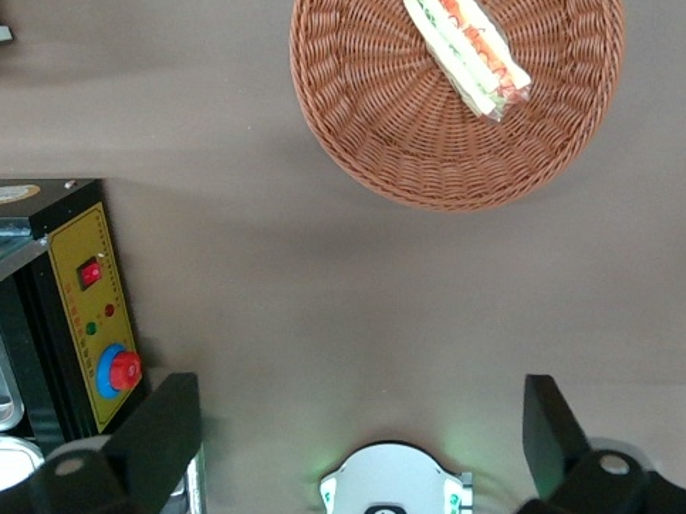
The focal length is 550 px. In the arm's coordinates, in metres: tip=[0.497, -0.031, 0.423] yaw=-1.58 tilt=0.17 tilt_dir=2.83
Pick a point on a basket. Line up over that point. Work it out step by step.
Basket: at (377, 129)
Spot straight below the gripper: (412, 127)
Offset right in the image ≈ -0.036 m
Offset up in the image ≈ -0.002 m
Image right, in the arm's axes = (cos(yaw), sin(yaw)) = (cos(-1.58), sin(-1.58)) = (-0.009, -1.000)
Image up, in the arm's axes = (-sin(yaw), cos(yaw)) = (1.000, -0.009)
Move = offset right · image right + offset up · image up = -0.036 · (-0.009, -1.000) + (-0.002) · (1.000, -0.009) = (-0.002, 0.036) m
Goal = tip + move = (0.497, -0.031) + (-0.002, 0.036) = (0.495, 0.005) m
Distance to move = √((-0.002)² + 0.036²) = 0.036 m
Lined up before moving (within 0.02 m)? 0.036 ≥ 0.02, so no
